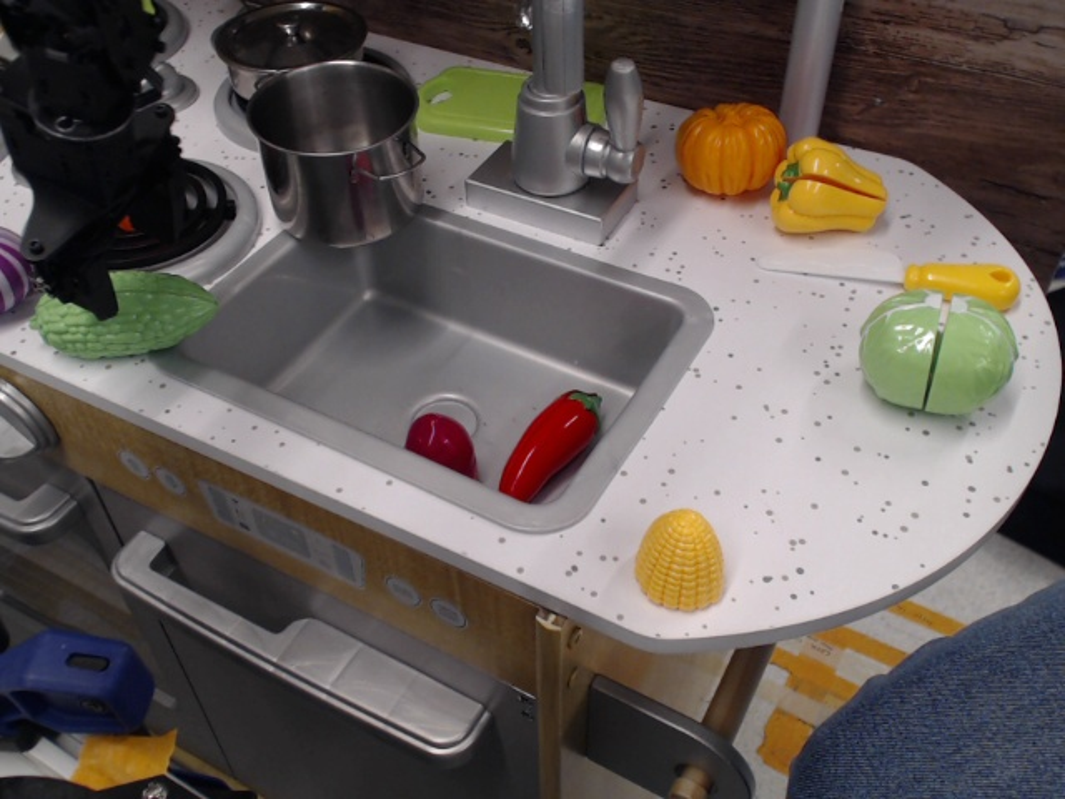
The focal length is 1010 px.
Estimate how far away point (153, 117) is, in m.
0.464
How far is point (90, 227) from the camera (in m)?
0.451
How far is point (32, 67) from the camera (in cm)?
38.0
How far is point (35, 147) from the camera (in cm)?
42.0
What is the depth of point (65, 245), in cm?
43.5
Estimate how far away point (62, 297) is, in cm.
47.5
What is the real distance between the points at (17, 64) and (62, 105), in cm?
3.6
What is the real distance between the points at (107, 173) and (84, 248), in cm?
3.9
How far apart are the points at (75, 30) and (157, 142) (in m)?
0.084
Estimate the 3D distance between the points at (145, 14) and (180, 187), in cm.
11.1
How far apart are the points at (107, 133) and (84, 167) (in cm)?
2.7
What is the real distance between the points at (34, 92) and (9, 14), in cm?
3.8
